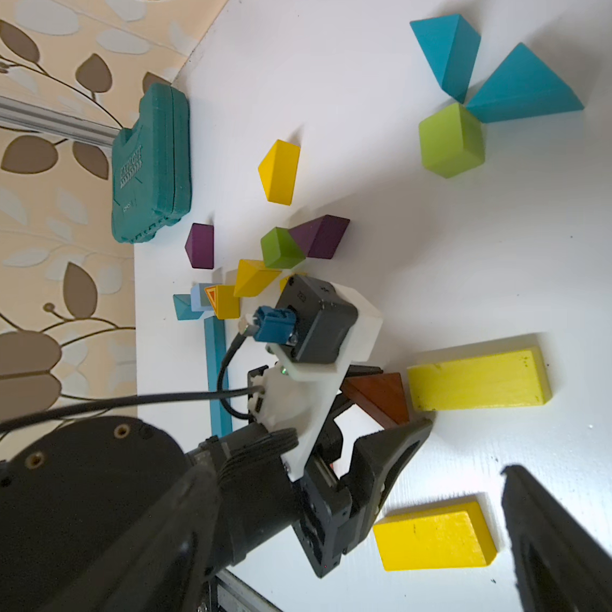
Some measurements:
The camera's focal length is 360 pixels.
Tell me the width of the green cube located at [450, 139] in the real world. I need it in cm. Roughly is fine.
About 4 cm, judging by the image.
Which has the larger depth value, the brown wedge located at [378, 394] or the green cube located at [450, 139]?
Looks like the brown wedge.
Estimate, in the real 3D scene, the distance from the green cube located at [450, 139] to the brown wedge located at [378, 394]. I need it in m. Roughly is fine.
0.17 m or so.
